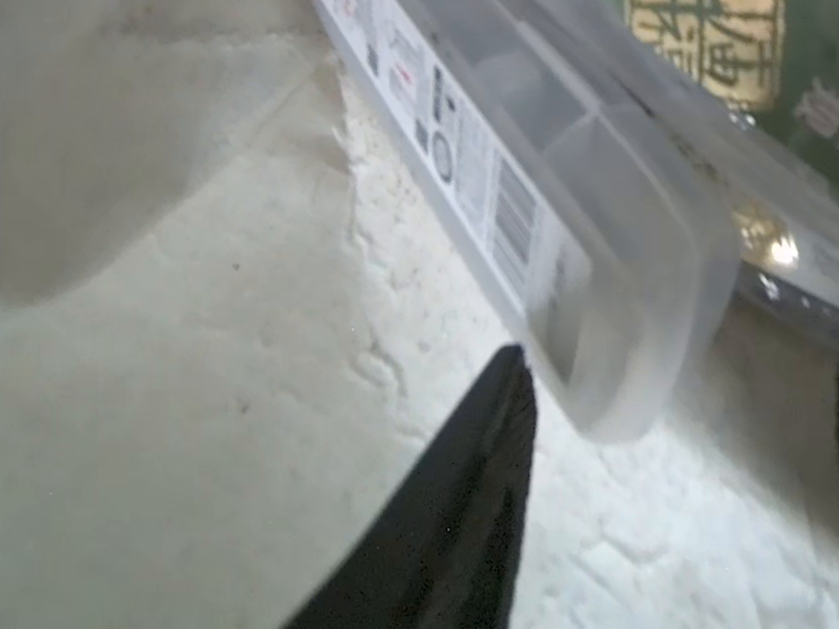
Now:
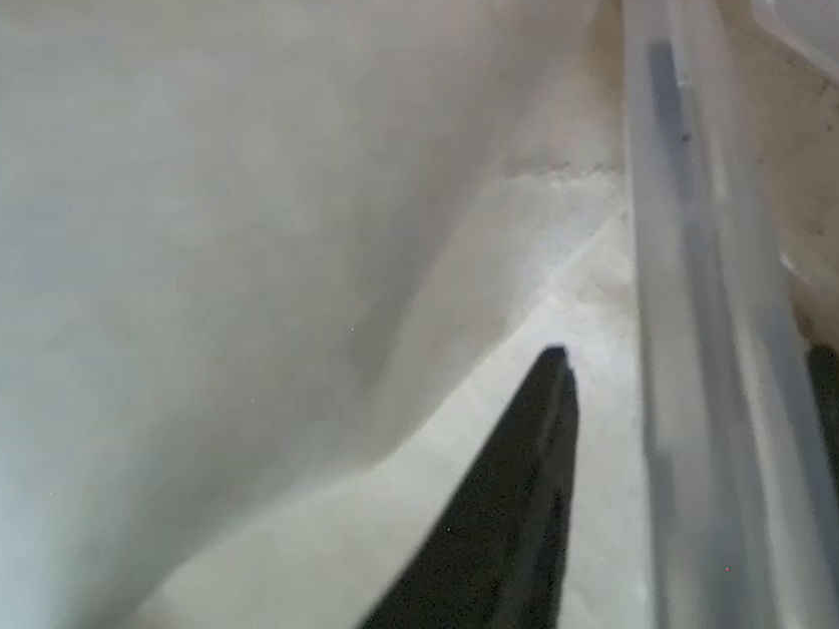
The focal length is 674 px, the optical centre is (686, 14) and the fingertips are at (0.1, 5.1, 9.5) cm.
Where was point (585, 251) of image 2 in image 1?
[271, 110]
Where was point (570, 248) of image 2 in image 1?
[252, 108]
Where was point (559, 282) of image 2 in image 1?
[245, 142]
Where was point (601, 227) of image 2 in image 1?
[286, 86]
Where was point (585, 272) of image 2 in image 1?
[275, 131]
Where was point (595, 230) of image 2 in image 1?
[279, 89]
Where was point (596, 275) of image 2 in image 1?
[287, 132]
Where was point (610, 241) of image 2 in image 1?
[300, 101]
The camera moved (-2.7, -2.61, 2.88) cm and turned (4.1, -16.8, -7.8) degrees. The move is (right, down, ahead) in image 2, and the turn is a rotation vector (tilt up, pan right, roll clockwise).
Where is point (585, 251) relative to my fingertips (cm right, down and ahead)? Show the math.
Match in image 1: (271, 110)
Lens distortion: small
With the camera's turn undone = (271, 110) rotated by (-4.1, 16.8, 7.8) degrees = (494, 107)
Parallax in y = 107 - 251 = -144 px
Pixels from centre = 107 - 14 = 93 px
Depth = (focal length * move down - pixels from centre * move ahead) / parallax = (674 * (-2.61) - 93 * 2.88) / (-144) = (-1759.14 - 267.84) / (-144) = -2026.98 / (-144) = 14.1 cm
Right of the camera ~ -2.1 cm
Down from the camera ~ 4.6 cm
Offset = (right, down, depth) - fingertips = (-2.1, 4.6, 14.1) - (0.1, 5.1, 9.5) = (-2.2, -0.5, 4.6) cm
Would closing now pinch that exact spot? no
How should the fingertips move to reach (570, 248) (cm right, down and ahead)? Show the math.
Match in image 1: (252, 108)
Lens distortion: small
With the camera's turn undone = (252, 108) rotated by (-4.1, 16.8, 7.8) degrees = (480, 102)
Parallax in y = 102 - 248 = -146 px
Pixels from centre = 102 - 14 = 88 px
Depth = (focal length * move down - pixels from centre * move ahead) / parallax = (674 * (-2.61) - 88 * 2.88) / (-146) = (-1759.14 - 253.44) / (-146) = -2012.58 / (-146) = 13.8 cm
Right of the camera ~ -2.4 cm
Down from the camera ~ 4.5 cm
Offset = (right, down, depth) - fingertips = (-2.4, 4.5, 13.8) - (0.1, 5.1, 9.5) = (-2.5, -0.6, 4.3) cm
Would closing now pinch that exact spot? no
